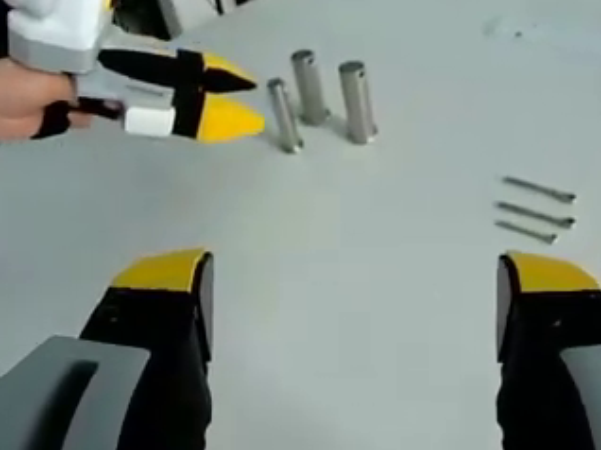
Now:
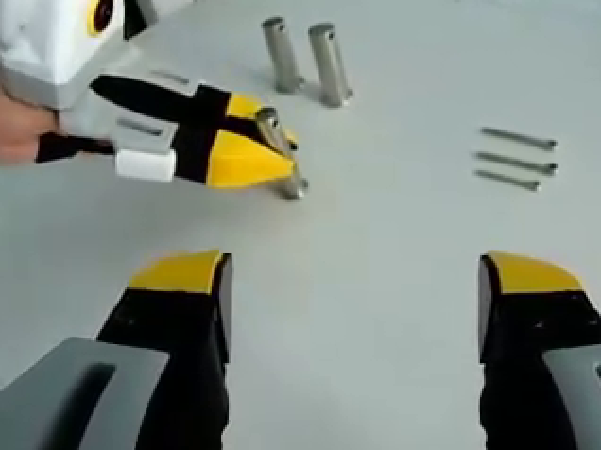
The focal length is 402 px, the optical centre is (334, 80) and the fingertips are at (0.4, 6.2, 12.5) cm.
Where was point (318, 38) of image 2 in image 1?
[348, 76]
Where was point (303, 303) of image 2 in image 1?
[316, 333]
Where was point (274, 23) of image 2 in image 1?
[304, 56]
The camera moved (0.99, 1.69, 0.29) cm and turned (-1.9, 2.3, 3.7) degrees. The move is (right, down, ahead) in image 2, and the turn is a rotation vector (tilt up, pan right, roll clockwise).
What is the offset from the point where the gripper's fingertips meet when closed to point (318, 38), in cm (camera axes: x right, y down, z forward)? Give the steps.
Same point in image 1: (348, 76)
Lens distortion: small
With the camera's turn undone = (348, 76) rotated by (1.9, -2.3, -3.7) degrees = (331, 62)
Parallax in y = 62 - 38 = 24 px
Pixels from centre = 62 - 80 = -18 px
Depth = (focal length · move down - pixels from centre · move ahead) / parallax = (402 · 1.69 - (-18) · 0.29) / 24 = (679.38 - (-5.22)) / 24 = 684.6 / 24 = 28.5 cm
Right of the camera = (x - centre x) · depth / focal length = (318 - 334) · 28.5 / 402 = -1.1 cm
Down from the camera = (y - centre y) · depth / focal length = (38 - 80) · 28.5 / 402 = -3.0 cm
From the fingertips = (right, down, depth) - fingertips = (-1.1, -3.0, 28.5) - (0.4, 6.2, 12.5) = (-1.5, -9.2, 16.0) cm
If I closed now, would that point be between the fingertips? no
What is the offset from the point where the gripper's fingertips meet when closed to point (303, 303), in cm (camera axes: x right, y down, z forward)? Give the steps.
Same point in image 1: (316, 333)
Lens distortion: too large to triangulate
Depth by eye ≈ 18.1 cm
Right of the camera ≈ -1.6 cm
Down from the camera ≈ 11.3 cm
From the fingertips = (right, down, depth) - fingertips = (-1.6, 11.3, 18.1) - (0.4, 6.2, 12.5) = (-2.0, 5.1, 5.6) cm
If I closed now, would that point be between the fingertips? no
